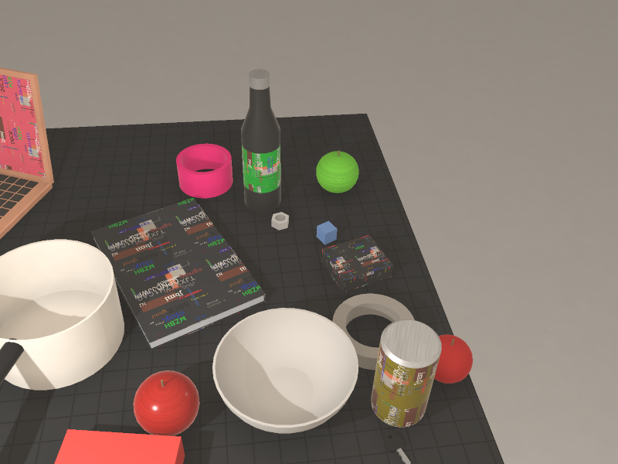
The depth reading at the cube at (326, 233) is 954 mm.
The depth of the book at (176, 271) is 892 mm.
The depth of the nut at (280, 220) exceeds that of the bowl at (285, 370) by 222 mm.
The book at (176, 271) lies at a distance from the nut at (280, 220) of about 197 mm.
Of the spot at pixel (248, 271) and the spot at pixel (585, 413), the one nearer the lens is the spot at pixel (248, 271).
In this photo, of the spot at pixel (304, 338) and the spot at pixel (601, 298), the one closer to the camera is the spot at pixel (304, 338).
